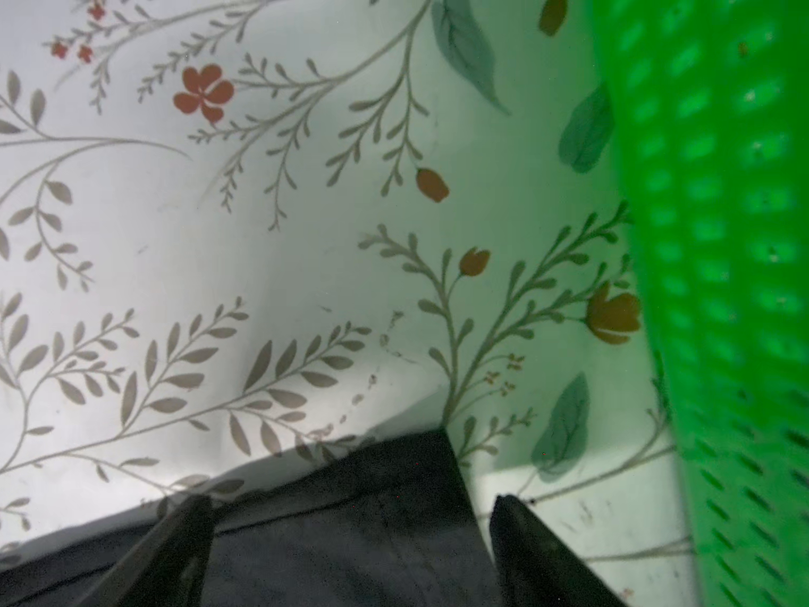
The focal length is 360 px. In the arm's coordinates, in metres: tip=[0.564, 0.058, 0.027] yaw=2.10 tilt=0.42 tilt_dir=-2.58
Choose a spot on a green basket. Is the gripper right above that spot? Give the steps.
Green basket: pixel (745, 84)
Where the gripper would land: (351, 489)
Offset right in the picture ≈ 0.066 m
Offset up in the picture ≈ 0.088 m
Picture right, in the arm's axes = (cos(yaw), sin(yaw)) = (cos(2.10), sin(2.10)) = (-0.505, 0.863)
Picture up, in the arm's axes = (-sin(yaw), cos(yaw)) = (-0.863, -0.505)
Move = offset right × picture right + offset up × picture up = 0.066 × (-0.505, 0.863) + 0.088 × (-0.863, -0.505) = (-0.109, 0.013) m
Target = tip + move = (0.564, 0.058) + (-0.109, 0.013) = (0.455, 0.071) m
Distance to move = √((-0.109)² + 0.013²) = 0.110 m
Lined up (within 0.02 m)? 0.110 ≥ 0.02, so no
